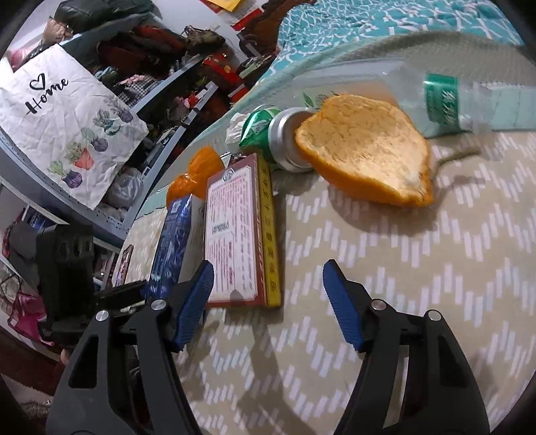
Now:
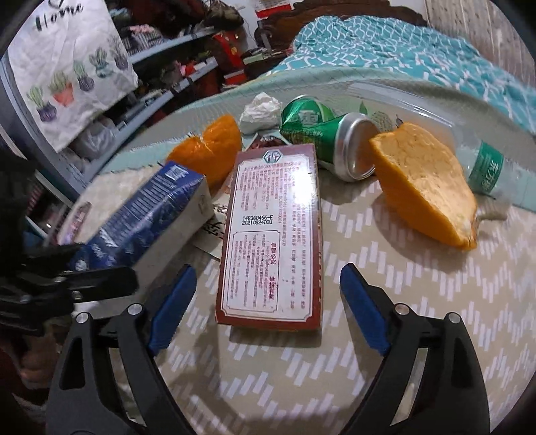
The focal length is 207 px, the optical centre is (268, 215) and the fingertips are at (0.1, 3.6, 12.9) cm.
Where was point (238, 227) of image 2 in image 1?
[210, 236]
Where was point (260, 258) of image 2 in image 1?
[223, 255]
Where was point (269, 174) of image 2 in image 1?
[226, 189]
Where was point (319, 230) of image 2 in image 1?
[259, 224]
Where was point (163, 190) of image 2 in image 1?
[171, 222]
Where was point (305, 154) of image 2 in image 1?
[248, 164]
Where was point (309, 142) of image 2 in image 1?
[253, 152]
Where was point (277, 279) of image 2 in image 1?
[233, 269]
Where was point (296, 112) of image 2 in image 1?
[250, 127]
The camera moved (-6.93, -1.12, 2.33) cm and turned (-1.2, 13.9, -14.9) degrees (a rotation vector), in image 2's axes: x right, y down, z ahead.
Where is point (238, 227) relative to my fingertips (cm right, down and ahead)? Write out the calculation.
In image 1: (210, 236)
Lens distortion: small
With the camera's turn undone = (210, 236) rotated by (1.2, -13.9, 14.9) degrees = (148, 209)
Disparity in x = 148 - 238 = -90 px
Pixels from centre = 148 - 268 = -120 px
Depth = (focal length * move right - pixels from centre * move ahead) / disparity = (207 * (-6.93) - (-120) * 2.33) / (-90) = (-1434.51 - (-279.6)) / (-90) = -1154.91 / (-90) = 12.8 cm
Right of the camera = (x - centre x) * depth / focal length = (238 - 268) * 12.8 / 207 = -1.9 cm
Down from the camera = (y - centre y) * depth / focal length = (227 - 215) * 12.8 / 207 = 0.7 cm
Offset = (right, down, depth) - fingertips = (-1.9, 0.7, 12.8) - (0.1, 3.6, 12.9) = (-2.0, -2.9, -0.1) cm
Between the fingers? no
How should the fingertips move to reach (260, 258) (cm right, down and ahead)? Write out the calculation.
In image 1: (223, 255)
Lens distortion: small
With the camera's turn undone = (223, 255) rotated by (1.2, -13.9, 14.9) degrees = (158, 233)
Disparity in x = 158 - 260 = -102 px
Pixels from centre = 158 - 268 = -110 px
Depth = (focal length * move right - pixels from centre * move ahead) / disparity = (207 * (-6.93) - (-110) * 2.33) / (-102) = (-1434.51 - (-256.3)) / (-102) = -1178.21 / (-102) = 11.6 cm
Right of the camera = (x - centre x) * depth / focal length = (260 - 268) * 11.6 / 207 = -0.4 cm
Down from the camera = (y - centre y) * depth / focal length = (258 - 215) * 11.6 / 207 = 2.4 cm
Offset = (right, down, depth) - fingertips = (-0.4, 2.4, 11.6) - (0.1, 3.6, 12.9) = (-0.5, -1.2, -1.3) cm
Between the fingers? maybe
